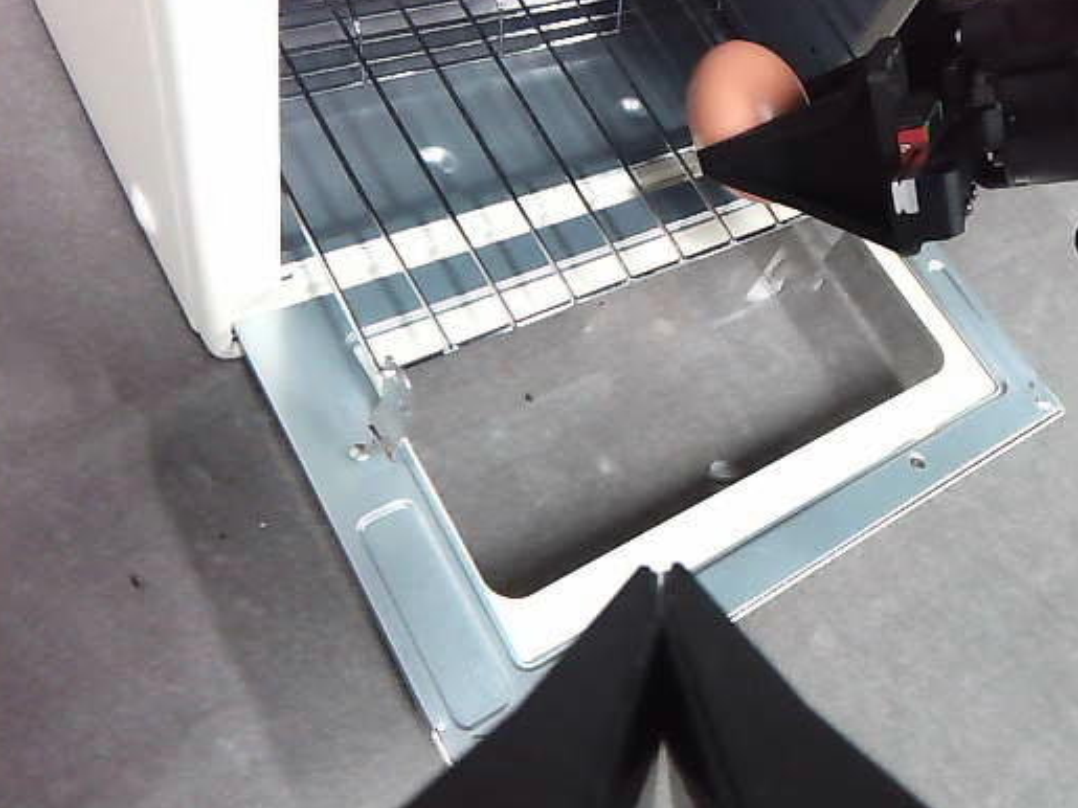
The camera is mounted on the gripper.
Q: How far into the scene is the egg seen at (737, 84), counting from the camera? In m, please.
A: Somewhere near 0.352 m.
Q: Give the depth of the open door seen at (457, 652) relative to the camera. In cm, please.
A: Approximately 30.8 cm.
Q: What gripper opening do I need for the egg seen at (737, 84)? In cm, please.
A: Around 4.0 cm, I'd say.
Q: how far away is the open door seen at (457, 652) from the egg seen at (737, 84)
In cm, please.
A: It's about 22.2 cm.
